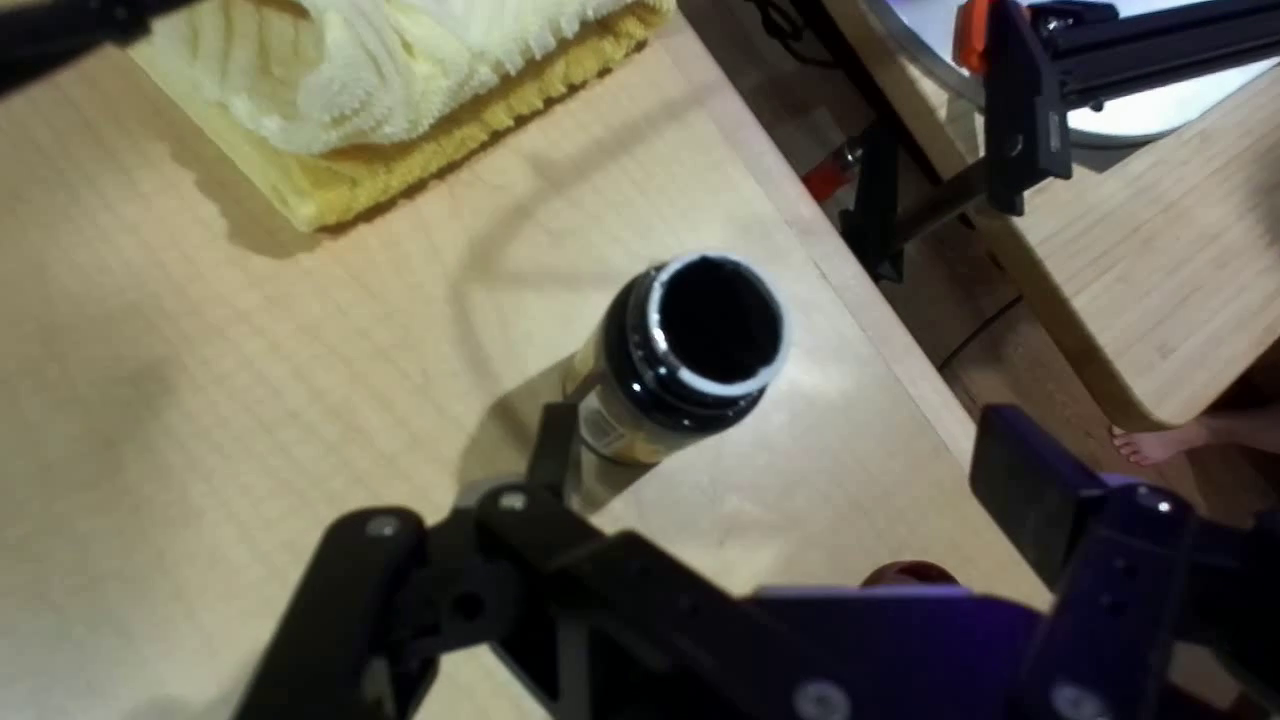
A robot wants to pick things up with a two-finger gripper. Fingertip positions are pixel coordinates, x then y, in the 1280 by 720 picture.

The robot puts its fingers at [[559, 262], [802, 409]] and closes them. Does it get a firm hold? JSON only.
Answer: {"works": true}

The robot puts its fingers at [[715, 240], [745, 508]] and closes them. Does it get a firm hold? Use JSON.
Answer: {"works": true}

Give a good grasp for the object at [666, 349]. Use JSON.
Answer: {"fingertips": [[589, 269], [748, 463]]}

